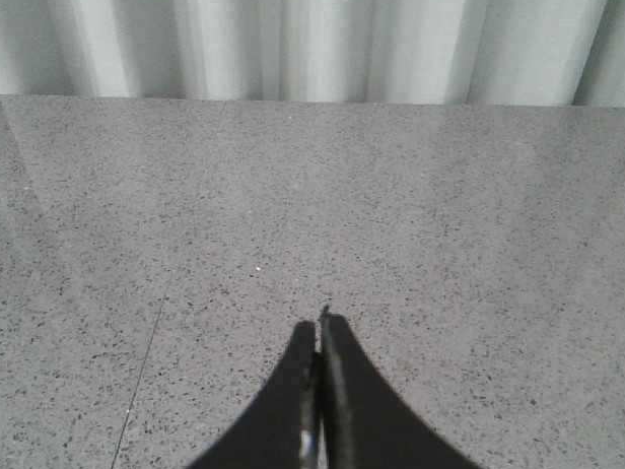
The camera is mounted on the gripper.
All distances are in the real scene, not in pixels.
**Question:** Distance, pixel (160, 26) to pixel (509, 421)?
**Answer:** Roughly 21.4 inches

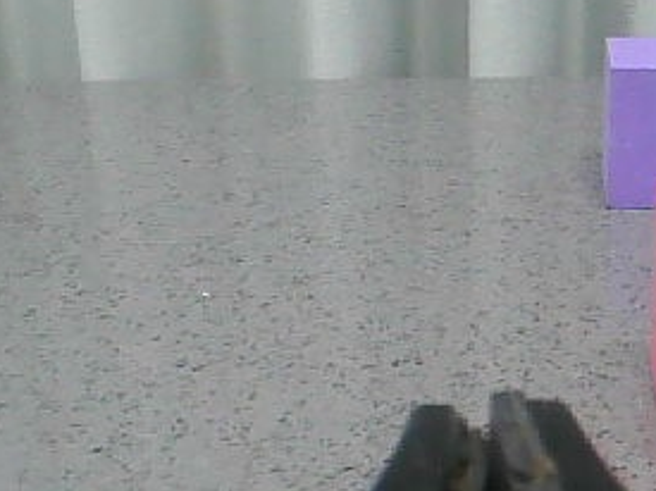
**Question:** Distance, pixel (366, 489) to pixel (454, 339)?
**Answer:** Roughly 3.3 inches

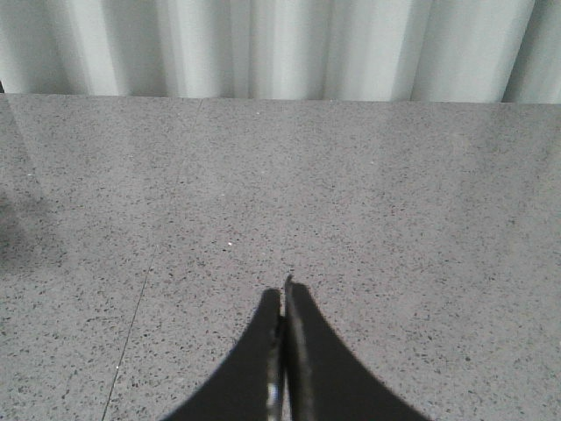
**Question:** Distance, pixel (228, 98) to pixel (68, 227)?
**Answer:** Roughly 12.3 inches

